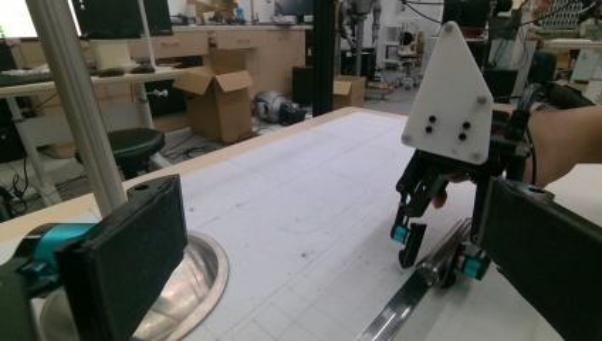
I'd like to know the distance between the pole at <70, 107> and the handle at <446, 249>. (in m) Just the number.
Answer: 0.29
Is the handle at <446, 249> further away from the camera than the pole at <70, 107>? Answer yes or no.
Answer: yes
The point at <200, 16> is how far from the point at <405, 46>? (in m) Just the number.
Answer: 2.98
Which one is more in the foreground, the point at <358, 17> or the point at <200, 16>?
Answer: point at <200, 16>
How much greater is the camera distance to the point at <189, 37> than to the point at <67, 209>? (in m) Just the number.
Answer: 2.12
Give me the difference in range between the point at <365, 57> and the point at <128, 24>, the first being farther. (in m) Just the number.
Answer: 2.44
